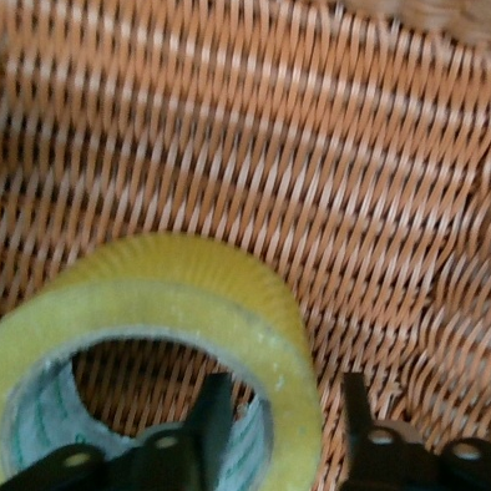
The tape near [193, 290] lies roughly 0.06m from the fingertips.
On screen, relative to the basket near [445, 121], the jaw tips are lower.
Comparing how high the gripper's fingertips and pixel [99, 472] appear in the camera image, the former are higher.
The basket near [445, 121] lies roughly 0.11m from the fingertips.
